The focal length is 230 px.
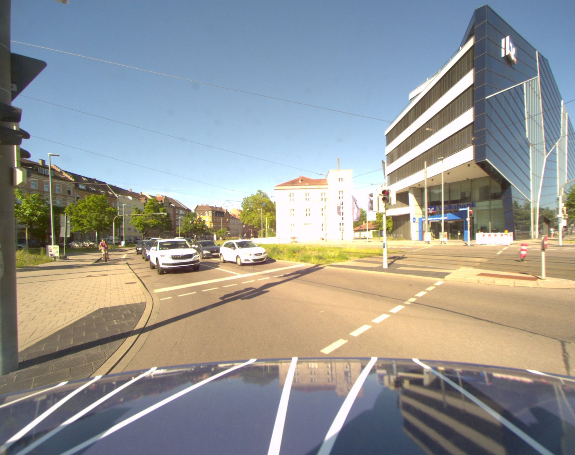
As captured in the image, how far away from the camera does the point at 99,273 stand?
40.6ft

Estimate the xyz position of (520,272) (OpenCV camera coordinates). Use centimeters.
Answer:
(827, 159, 796)

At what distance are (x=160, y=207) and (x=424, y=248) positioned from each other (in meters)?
67.6

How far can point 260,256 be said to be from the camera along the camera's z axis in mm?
12790

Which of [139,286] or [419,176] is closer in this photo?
[139,286]

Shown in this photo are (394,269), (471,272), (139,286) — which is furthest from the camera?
(394,269)

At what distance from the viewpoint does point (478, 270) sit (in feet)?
29.2

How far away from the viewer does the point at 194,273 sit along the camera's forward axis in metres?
11.8

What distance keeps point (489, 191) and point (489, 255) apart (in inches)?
958

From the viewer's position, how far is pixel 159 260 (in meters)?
10.7

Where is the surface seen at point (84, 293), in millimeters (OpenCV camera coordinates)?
(-6405, 2119, 7591)

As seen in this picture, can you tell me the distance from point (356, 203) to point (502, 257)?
20.4 metres

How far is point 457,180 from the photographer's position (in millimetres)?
31717

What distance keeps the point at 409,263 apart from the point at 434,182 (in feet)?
89.4

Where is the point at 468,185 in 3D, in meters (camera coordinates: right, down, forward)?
(24.82, -5.69, 31.56)

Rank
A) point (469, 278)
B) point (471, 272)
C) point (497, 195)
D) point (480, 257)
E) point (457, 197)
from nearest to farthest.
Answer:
1. point (469, 278)
2. point (471, 272)
3. point (480, 257)
4. point (497, 195)
5. point (457, 197)

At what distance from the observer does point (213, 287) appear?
27.1 ft

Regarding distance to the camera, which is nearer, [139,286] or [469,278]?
[469,278]

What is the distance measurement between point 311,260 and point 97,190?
79946 mm

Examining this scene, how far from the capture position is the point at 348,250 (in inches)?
721

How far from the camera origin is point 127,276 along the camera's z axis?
1127 cm

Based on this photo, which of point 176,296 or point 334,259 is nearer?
point 176,296

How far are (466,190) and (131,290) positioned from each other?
38907 millimetres
